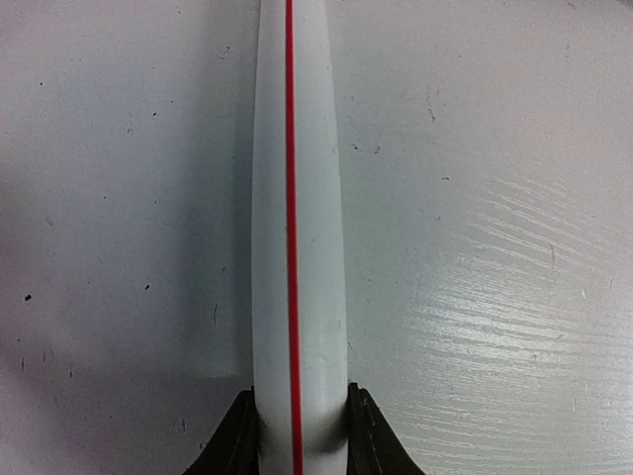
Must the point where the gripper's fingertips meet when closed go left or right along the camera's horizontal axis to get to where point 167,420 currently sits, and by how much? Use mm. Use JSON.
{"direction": "left", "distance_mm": 50}

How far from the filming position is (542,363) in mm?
91

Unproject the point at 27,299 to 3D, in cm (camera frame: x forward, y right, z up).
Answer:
(11.4, -12.7, -3.1)

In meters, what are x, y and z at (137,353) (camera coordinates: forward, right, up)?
(0.105, -0.061, -0.044)

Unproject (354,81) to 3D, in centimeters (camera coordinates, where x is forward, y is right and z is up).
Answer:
(11.8, 1.8, 5.7)

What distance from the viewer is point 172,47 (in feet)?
0.432

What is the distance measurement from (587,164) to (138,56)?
0.674ft

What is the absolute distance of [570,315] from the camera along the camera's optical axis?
93 millimetres

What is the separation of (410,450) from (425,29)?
162 mm

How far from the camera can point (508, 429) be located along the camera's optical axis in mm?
88

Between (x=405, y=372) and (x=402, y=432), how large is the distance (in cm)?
2.1

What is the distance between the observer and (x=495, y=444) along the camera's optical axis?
0.287 ft

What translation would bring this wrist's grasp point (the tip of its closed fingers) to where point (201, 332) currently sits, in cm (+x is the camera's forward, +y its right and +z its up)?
(1.1, -3.6, 1.8)

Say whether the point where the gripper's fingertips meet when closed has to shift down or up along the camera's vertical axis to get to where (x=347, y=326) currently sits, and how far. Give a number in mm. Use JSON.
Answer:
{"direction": "up", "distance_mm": 23}

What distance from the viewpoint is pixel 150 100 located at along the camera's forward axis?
126 millimetres

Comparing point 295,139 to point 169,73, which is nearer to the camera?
point 295,139

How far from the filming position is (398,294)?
0.102m

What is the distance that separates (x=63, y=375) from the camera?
0.347ft

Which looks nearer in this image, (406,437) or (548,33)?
(406,437)

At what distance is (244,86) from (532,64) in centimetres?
12.6

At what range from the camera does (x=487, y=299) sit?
3.86 inches

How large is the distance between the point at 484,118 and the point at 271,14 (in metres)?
0.098

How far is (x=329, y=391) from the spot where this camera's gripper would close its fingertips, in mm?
11

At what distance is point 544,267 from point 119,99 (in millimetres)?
186
